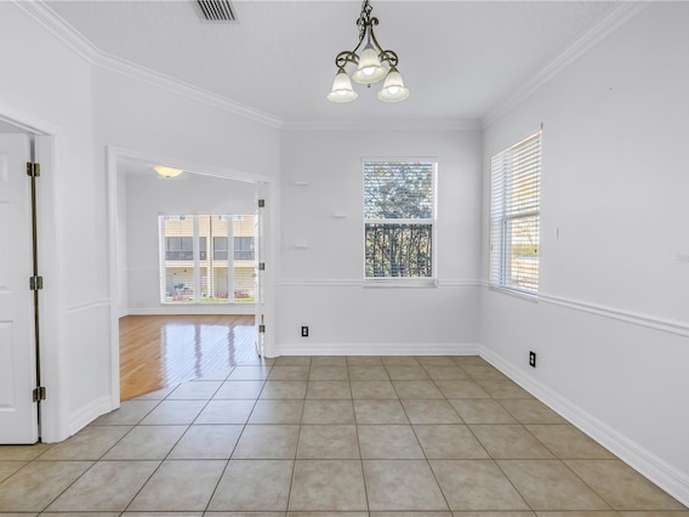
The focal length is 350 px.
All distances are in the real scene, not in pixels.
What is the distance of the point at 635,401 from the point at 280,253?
336 centimetres

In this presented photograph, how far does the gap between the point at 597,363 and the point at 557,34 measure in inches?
90.5

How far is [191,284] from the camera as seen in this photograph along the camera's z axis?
22.9 ft

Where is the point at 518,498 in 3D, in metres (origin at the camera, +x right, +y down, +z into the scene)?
(0.93, 1.28, 1.92)

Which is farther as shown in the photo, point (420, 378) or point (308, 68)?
point (420, 378)

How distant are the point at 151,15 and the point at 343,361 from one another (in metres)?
3.57

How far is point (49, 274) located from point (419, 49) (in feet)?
10.1

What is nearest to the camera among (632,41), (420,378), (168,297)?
(632,41)

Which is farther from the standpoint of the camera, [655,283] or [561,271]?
[561,271]

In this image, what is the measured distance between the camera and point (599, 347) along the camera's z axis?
248cm

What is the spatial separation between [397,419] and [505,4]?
2.91 metres

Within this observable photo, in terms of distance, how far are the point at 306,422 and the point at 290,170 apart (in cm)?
279

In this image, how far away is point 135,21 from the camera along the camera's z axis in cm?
228

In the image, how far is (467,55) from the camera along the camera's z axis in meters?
2.77

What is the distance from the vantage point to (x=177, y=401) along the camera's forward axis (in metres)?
3.03

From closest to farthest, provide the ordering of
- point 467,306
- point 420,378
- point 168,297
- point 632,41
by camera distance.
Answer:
point 632,41 < point 420,378 < point 467,306 < point 168,297

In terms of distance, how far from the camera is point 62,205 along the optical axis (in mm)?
2369

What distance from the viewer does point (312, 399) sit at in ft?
10.1

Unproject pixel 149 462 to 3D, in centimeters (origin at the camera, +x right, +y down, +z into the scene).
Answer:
(-122, 127, 215)

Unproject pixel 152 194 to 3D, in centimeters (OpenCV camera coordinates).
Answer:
(-375, -124, 672)

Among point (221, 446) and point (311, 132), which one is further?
point (311, 132)

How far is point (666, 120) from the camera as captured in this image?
2.01m

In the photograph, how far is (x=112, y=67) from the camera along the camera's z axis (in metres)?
2.73
